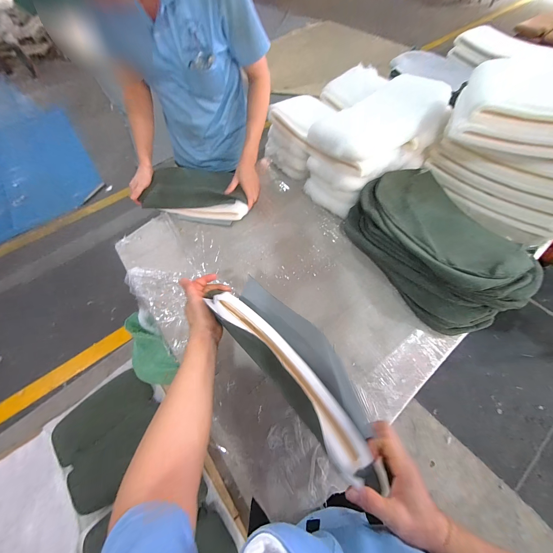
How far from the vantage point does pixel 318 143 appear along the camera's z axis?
73.1 cm

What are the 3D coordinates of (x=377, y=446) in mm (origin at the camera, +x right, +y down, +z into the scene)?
(147, 247, 349)

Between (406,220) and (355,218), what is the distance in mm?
151

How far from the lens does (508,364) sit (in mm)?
1283

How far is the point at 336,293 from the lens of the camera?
0.744 meters

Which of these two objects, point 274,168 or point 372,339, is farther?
point 274,168

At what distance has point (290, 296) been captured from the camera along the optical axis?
2.465ft

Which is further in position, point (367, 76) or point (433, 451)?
point (433, 451)

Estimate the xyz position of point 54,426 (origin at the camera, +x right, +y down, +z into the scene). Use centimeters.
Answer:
(-106.1, 71.9, 114.9)

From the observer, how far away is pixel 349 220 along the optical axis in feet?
2.614

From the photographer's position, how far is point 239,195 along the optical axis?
86.0cm

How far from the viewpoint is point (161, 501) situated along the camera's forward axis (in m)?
0.279

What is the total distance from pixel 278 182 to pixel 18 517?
5.774 ft

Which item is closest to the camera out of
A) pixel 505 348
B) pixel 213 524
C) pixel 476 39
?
pixel 213 524

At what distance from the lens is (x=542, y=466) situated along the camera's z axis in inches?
42.40

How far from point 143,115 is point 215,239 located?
1.635ft

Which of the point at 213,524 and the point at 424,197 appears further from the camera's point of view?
the point at 213,524

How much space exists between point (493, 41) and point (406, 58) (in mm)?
359

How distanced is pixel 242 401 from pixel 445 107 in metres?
1.056

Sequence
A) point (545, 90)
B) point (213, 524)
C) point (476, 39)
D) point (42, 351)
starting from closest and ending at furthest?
point (545, 90) → point (213, 524) → point (476, 39) → point (42, 351)

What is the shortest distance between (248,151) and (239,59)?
0.240m

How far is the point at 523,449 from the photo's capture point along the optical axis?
111.8 cm

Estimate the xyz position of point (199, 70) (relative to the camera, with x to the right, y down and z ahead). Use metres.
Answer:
(-0.212, -0.565, 0.661)
